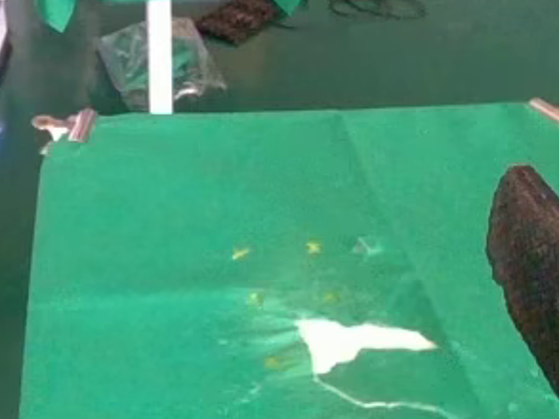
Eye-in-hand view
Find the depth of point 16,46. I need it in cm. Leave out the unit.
221.1
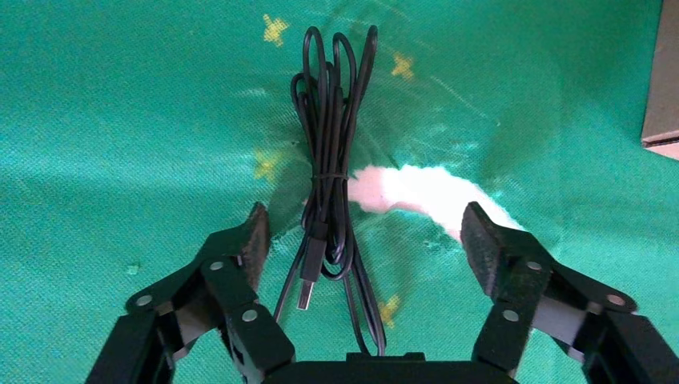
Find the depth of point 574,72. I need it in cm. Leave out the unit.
19.6
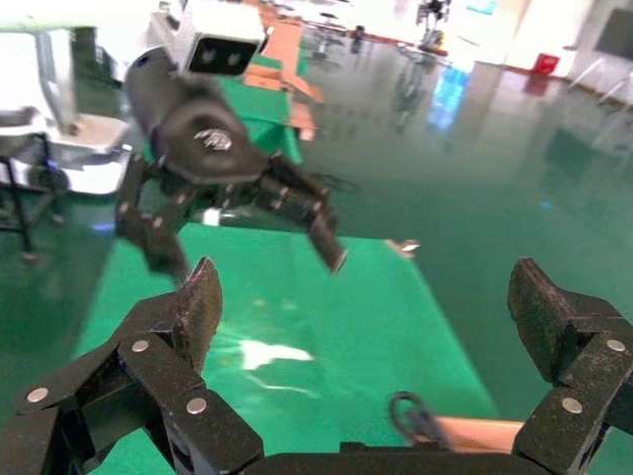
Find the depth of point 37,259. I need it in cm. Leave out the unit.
158.6
